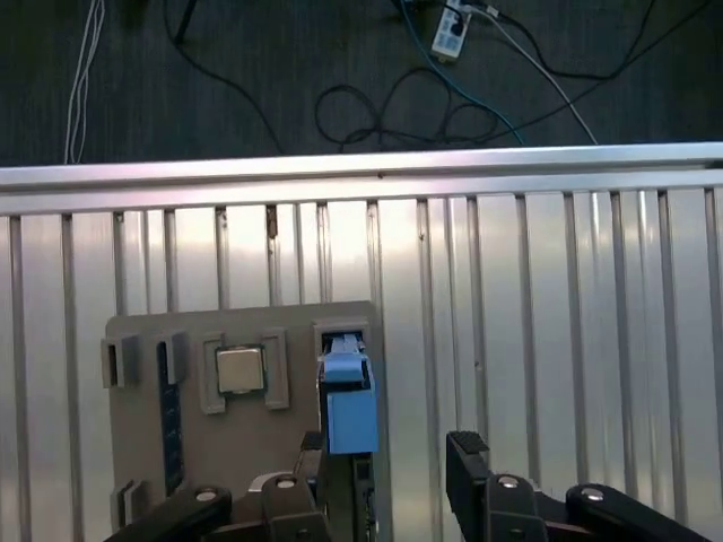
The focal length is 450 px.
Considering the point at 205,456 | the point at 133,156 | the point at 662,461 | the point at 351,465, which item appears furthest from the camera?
the point at 133,156

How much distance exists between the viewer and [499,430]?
358 mm

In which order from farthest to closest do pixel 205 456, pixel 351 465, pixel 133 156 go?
pixel 133 156 → pixel 205 456 → pixel 351 465

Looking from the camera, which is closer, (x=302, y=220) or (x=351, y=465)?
(x=351, y=465)

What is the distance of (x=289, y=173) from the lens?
0.356 m

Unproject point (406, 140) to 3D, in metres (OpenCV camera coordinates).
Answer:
(0.126, -0.372, 1.215)

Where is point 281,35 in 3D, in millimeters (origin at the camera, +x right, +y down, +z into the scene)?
(-212, -660, 1212)

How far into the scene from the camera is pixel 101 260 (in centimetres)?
34.9

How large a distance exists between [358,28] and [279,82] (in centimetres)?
26.4

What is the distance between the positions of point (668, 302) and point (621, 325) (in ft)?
0.146

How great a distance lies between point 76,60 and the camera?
1.195 meters

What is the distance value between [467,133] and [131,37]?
94.8cm

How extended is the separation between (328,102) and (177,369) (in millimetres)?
1041

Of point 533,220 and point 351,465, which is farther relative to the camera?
point 533,220

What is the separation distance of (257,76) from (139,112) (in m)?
0.330

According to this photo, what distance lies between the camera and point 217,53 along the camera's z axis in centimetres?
120.4

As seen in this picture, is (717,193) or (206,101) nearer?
(717,193)

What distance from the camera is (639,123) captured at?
1.241 meters

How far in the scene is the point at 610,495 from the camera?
0.364ft

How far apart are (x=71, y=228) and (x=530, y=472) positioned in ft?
1.371

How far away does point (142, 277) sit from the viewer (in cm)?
35.1

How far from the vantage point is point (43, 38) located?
1196mm

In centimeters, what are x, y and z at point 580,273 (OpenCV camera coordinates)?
(18.0, -0.3, 36.3)
